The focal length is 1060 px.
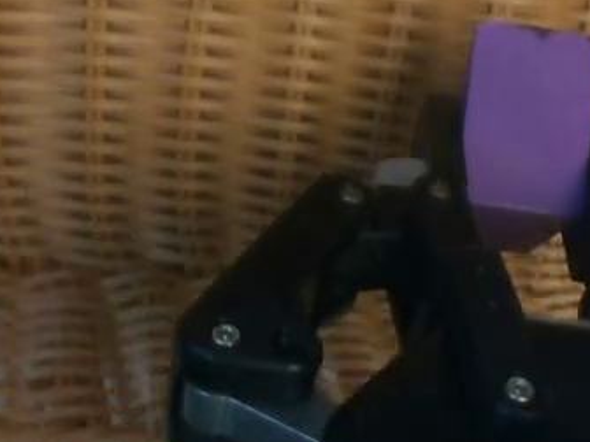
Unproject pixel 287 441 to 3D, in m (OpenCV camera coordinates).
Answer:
(-0.001, 0.031, 0.151)

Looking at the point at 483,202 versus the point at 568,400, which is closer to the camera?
the point at 568,400

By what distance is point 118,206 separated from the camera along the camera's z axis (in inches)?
11.00

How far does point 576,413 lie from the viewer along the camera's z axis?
0.136 m

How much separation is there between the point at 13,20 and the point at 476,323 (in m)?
0.157

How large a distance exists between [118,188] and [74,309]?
33 millimetres

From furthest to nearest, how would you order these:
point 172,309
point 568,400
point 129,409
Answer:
point 172,309 → point 129,409 → point 568,400

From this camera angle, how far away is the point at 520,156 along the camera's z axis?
0.692 ft

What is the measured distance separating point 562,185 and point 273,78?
8.9 cm

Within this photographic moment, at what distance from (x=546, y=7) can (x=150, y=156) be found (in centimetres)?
10.7

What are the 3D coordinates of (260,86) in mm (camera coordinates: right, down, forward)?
(-8, -33, 271)

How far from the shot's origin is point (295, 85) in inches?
10.70

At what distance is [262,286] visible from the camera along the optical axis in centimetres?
16.5

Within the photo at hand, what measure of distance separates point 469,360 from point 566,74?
9.6 centimetres

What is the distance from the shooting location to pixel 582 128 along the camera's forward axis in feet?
0.700

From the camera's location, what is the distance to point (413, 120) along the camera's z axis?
0.279 metres

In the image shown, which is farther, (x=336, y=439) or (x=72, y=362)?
(x=72, y=362)

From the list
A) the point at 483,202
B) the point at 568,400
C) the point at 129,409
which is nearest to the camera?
the point at 568,400

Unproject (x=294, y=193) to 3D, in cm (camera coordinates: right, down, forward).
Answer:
(0.0, -0.7, 28.4)

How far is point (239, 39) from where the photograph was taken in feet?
0.872

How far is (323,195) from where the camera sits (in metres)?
0.189

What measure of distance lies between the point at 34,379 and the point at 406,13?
12.8 centimetres
